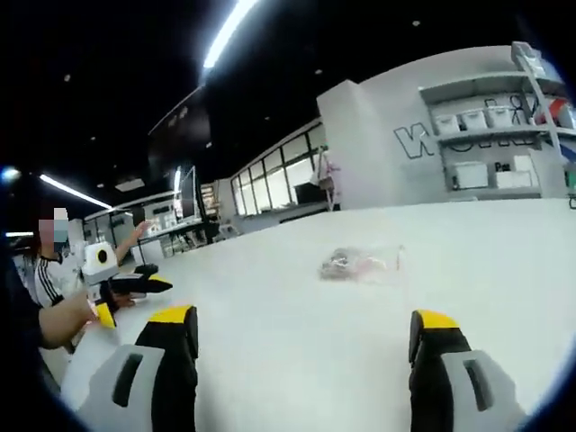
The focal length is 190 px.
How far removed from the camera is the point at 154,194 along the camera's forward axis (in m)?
4.640

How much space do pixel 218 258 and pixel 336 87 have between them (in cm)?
298.2

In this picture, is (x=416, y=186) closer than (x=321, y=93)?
Yes

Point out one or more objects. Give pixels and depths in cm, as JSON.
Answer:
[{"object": "bag", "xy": [362, 264], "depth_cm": 28.6}]

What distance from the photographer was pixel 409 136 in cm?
203.5

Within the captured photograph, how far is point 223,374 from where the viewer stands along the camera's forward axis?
0.344 feet

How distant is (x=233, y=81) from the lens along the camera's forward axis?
6.347ft

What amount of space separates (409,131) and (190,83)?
295.8cm

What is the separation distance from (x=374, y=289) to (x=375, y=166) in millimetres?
2529

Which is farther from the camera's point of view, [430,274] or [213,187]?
[213,187]

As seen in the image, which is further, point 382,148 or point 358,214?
point 382,148

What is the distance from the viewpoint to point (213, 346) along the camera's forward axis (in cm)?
14.1

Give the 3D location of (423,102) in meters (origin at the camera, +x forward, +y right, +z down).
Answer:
(1.365, 1.309, -1.276)

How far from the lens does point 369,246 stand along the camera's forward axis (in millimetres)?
364

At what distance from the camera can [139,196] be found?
14.424ft

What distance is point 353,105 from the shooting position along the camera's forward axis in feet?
7.505

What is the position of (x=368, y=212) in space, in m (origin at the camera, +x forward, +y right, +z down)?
(0.856, 0.331, -0.051)

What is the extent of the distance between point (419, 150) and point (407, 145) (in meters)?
0.192
